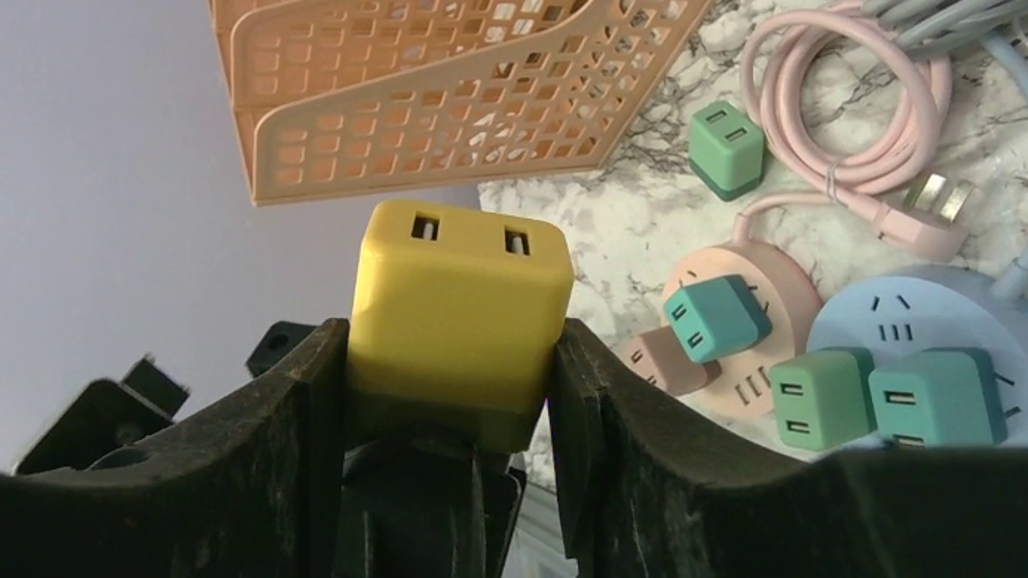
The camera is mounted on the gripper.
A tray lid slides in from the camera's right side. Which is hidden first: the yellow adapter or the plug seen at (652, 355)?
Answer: the plug
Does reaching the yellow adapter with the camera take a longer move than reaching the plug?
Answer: no
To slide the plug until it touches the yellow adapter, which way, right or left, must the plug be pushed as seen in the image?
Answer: left
